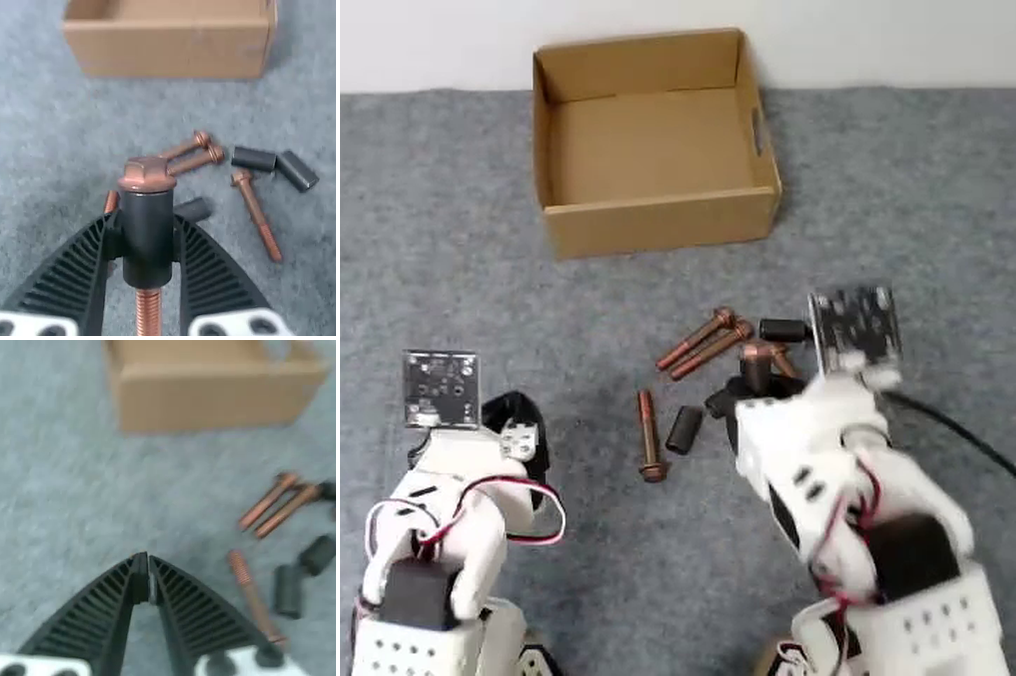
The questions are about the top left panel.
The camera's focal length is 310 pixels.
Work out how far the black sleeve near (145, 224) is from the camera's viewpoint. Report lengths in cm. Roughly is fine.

12

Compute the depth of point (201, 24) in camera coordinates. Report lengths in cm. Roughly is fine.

26

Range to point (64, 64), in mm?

360

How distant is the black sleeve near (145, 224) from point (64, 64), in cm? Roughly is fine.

30

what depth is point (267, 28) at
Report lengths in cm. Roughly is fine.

26

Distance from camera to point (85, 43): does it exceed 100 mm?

Yes

